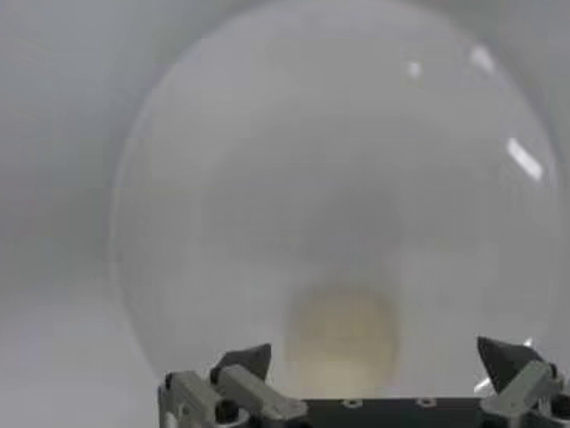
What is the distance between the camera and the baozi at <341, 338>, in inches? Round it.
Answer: 14in.
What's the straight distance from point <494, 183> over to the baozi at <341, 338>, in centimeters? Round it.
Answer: 16cm.
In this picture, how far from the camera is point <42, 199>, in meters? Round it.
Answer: 0.33m.
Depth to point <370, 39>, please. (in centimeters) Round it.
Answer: 34cm.
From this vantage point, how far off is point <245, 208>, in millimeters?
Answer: 339mm.
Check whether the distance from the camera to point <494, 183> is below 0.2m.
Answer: No.
